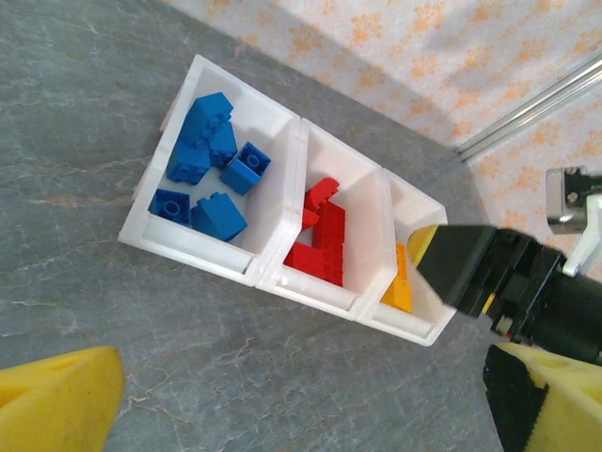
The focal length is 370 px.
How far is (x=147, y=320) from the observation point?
0.958 feet

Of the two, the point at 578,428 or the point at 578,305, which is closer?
the point at 578,428

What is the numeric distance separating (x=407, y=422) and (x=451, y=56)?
57.8 centimetres

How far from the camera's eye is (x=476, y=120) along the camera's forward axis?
79.1cm

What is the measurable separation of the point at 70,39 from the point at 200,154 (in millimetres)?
177

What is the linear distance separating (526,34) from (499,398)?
2.358 ft

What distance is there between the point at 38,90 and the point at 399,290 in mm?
416

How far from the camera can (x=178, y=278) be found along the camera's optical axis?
322 mm

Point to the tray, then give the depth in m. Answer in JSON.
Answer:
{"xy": [188, 250], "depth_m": 0.300}

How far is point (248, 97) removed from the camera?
367mm

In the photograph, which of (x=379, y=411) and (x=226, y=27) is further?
(x=226, y=27)

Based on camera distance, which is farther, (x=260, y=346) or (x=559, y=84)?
(x=559, y=84)

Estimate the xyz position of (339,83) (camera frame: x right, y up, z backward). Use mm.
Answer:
(75, 253, -651)

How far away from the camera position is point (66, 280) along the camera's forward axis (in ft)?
0.889

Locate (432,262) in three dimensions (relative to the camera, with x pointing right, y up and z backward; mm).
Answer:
(93, -24, -254)

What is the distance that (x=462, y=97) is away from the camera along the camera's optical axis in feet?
2.379

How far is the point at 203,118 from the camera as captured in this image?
0.318m

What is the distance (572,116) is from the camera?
70.4 cm
